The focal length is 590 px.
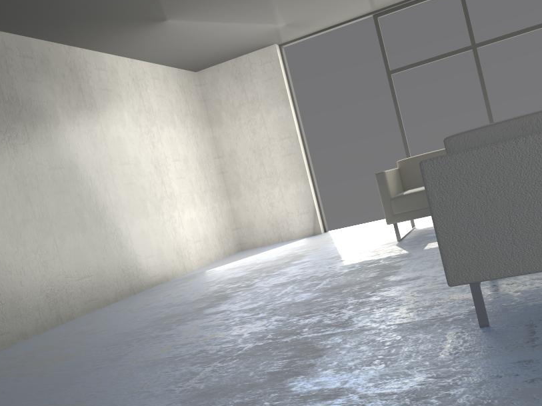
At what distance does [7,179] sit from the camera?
15.6 feet

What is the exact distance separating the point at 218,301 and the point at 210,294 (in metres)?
0.48

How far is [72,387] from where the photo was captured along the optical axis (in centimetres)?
260

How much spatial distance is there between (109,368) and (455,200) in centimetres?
180

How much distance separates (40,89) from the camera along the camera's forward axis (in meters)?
5.32

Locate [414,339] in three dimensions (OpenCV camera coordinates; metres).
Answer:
(0.49, 0.47, 2.02)

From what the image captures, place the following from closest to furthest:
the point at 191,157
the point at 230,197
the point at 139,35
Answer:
the point at 139,35 → the point at 191,157 → the point at 230,197

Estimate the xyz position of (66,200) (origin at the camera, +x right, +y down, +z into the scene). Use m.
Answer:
(-1.81, -0.02, 5.30)

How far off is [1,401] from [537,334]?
2272 mm

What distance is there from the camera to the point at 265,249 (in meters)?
7.44

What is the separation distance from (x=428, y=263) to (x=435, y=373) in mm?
1879

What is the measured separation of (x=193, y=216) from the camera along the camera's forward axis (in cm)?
717

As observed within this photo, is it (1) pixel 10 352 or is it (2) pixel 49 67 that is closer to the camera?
(1) pixel 10 352

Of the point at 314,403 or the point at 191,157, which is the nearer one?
the point at 314,403

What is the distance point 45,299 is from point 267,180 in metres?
3.65

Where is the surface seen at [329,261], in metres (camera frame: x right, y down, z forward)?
(0.46, 0.46, 4.65)

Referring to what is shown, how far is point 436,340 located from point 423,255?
1926 millimetres

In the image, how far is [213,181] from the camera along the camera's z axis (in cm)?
783

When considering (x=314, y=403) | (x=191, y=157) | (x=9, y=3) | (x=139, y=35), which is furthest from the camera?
(x=191, y=157)

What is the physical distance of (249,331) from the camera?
9.23ft

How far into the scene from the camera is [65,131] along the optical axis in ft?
18.0

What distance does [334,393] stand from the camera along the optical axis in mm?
1689

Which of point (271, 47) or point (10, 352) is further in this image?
point (271, 47)
